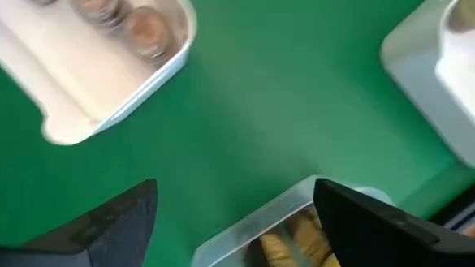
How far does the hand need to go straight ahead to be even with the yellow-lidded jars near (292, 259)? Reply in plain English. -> About 6cm along the axis.
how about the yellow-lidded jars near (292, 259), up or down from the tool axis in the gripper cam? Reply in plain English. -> Direction: down.
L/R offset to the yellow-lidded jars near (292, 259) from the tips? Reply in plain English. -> 5cm right, roughly.
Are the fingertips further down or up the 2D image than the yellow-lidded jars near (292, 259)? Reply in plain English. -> The fingertips are further up in the 2D image.
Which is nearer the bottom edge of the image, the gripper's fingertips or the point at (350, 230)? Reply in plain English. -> The point at (350, 230) is closer to the bottom edge than the gripper's fingertips.
